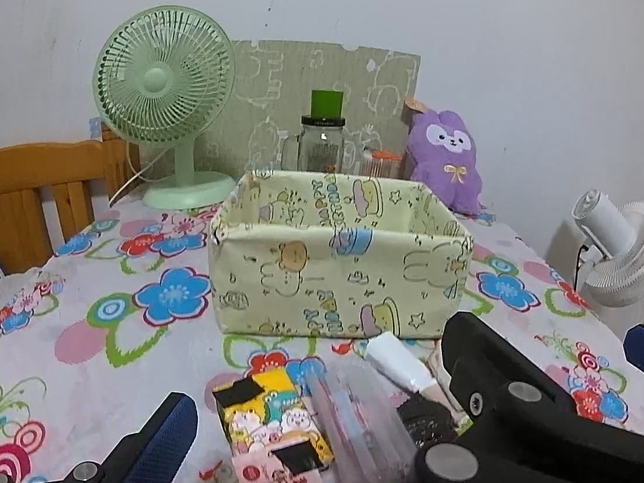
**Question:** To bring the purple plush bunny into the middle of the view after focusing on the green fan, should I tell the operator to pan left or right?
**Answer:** right

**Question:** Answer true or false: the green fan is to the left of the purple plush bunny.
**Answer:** true

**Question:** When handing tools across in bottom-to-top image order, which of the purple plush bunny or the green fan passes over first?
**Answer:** the purple plush bunny

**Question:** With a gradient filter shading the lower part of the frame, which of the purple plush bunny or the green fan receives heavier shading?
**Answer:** the purple plush bunny

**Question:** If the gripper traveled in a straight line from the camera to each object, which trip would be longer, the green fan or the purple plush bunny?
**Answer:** the purple plush bunny

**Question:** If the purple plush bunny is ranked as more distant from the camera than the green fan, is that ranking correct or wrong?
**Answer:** correct

